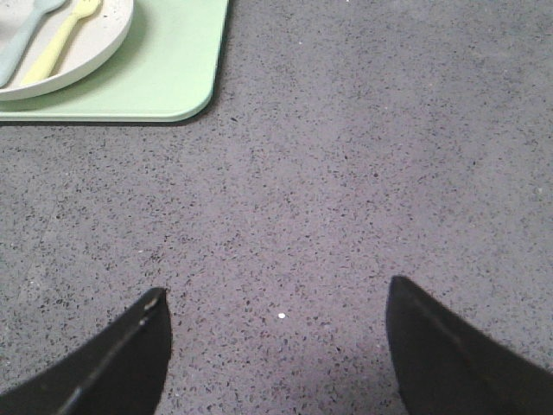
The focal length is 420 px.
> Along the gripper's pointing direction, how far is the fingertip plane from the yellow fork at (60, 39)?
33.9 centimetres
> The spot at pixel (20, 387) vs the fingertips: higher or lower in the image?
Lower
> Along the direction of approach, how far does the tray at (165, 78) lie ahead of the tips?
29.7 centimetres
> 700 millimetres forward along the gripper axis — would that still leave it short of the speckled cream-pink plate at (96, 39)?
Nope
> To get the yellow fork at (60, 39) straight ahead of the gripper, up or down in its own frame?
Up
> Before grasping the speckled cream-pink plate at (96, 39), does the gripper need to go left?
Yep
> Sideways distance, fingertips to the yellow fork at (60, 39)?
Left: 21.1 centimetres
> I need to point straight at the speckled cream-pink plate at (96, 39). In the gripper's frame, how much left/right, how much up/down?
Left: 17.9 centimetres and up: 6.8 centimetres
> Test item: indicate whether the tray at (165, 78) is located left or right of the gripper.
Left
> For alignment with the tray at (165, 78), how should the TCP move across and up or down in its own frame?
Left: 10.2 centimetres and up: 3.7 centimetres
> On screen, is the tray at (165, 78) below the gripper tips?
Nope
